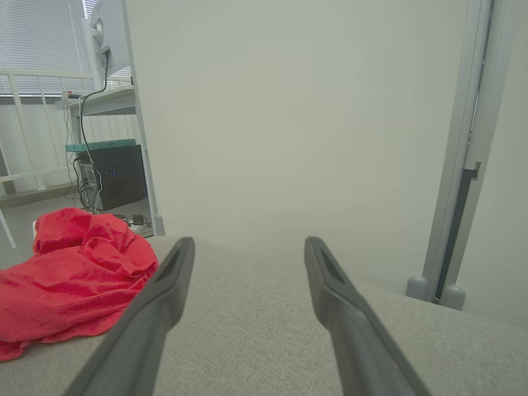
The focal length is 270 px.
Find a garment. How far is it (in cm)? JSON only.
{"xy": [57, 298], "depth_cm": 29.2}
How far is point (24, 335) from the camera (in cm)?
26.5
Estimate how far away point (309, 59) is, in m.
0.61
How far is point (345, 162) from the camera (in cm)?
63.3
